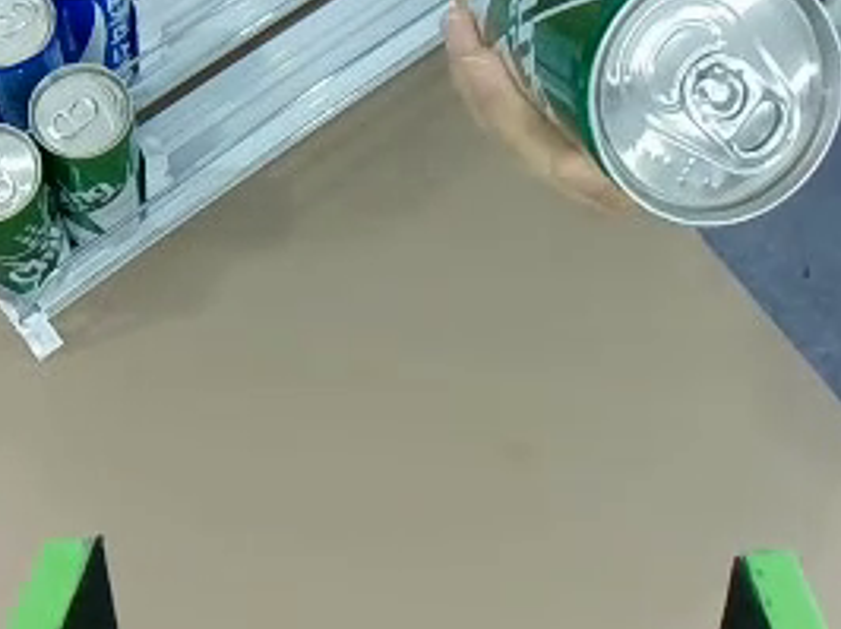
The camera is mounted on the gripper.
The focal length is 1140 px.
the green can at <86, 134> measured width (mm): 45
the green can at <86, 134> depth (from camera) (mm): 535
